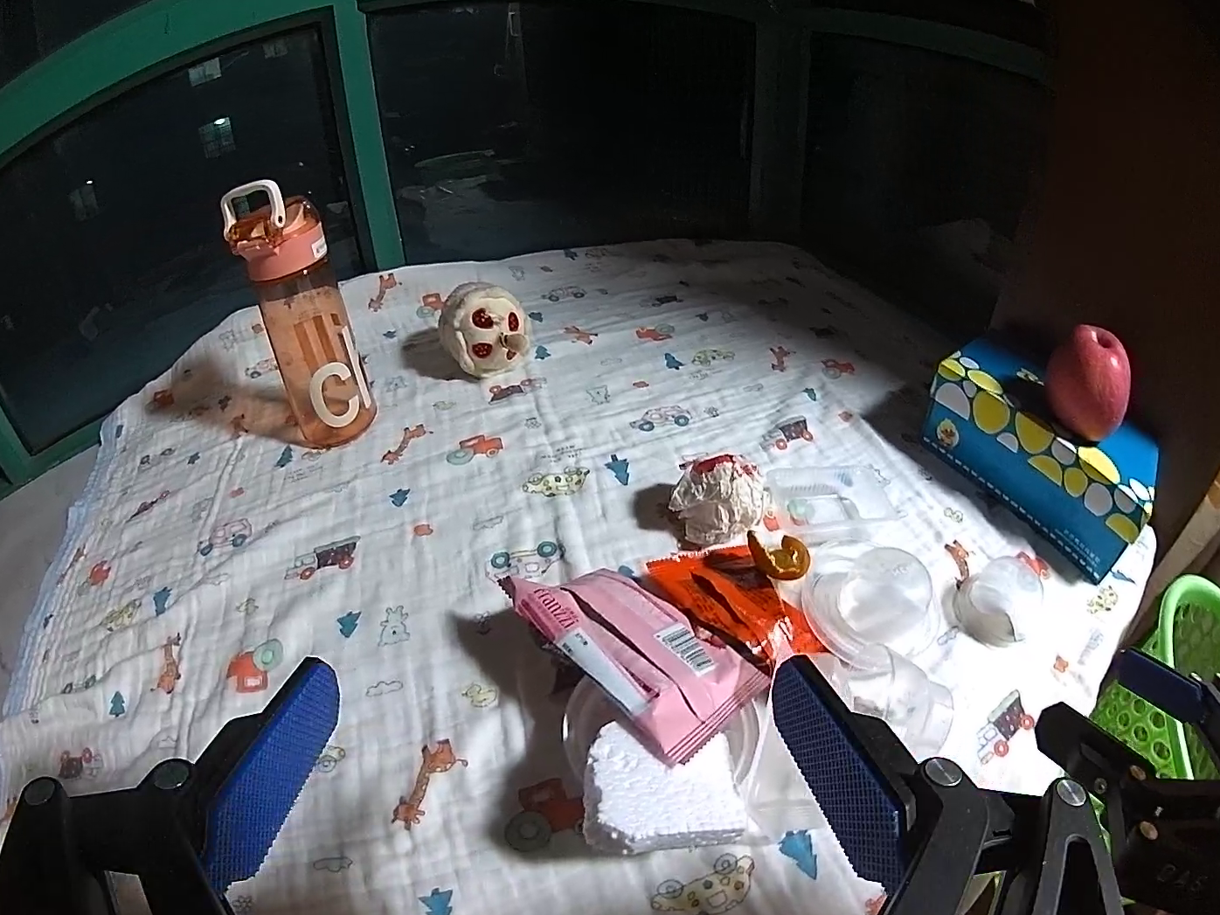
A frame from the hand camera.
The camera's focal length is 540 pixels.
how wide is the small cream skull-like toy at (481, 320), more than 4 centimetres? Yes.
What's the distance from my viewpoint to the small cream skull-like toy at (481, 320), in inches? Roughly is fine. 18 inches.
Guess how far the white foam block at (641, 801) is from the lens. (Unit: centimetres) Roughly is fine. 18 centimetres.
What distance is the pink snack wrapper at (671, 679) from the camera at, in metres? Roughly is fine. 0.23 metres.
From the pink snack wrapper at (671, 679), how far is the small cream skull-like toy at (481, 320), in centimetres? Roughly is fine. 35 centimetres.
